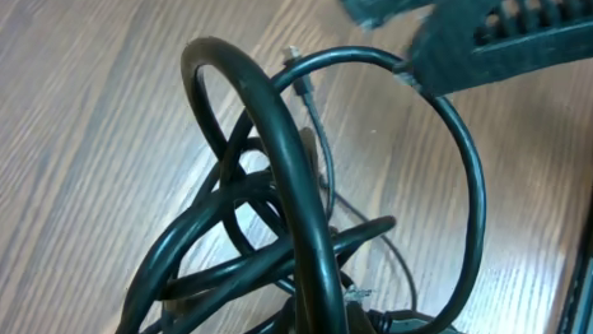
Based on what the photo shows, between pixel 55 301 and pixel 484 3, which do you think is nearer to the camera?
pixel 484 3

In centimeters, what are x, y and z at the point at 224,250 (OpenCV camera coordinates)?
(-6.1, 7.3, 36.6)

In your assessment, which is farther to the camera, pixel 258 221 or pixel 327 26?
pixel 327 26

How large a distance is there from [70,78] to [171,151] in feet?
0.39

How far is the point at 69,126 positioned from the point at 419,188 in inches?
12.78

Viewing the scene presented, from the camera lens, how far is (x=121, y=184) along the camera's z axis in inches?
14.92

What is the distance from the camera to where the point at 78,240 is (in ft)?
1.20

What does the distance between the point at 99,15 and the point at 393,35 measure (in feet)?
0.95

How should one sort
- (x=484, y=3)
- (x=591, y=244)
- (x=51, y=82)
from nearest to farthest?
(x=484, y=3), (x=591, y=244), (x=51, y=82)

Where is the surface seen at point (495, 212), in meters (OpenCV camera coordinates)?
(0.190, 0.043, 0.377)

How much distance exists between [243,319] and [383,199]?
16.2cm

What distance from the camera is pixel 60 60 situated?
0.41m

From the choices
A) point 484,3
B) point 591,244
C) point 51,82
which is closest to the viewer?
point 484,3

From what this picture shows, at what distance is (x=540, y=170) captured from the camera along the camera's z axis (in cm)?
38.7

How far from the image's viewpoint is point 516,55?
9.1 centimetres

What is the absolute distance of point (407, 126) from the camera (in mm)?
396

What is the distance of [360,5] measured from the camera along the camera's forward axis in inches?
6.06

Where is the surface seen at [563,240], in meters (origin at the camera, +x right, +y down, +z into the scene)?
(0.255, 0.070, 0.371)

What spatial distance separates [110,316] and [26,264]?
0.08 metres

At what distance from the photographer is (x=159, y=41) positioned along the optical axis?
412 millimetres

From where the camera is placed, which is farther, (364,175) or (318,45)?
(318,45)

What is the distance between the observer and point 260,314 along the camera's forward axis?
1.163 feet

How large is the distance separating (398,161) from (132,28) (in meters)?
0.29
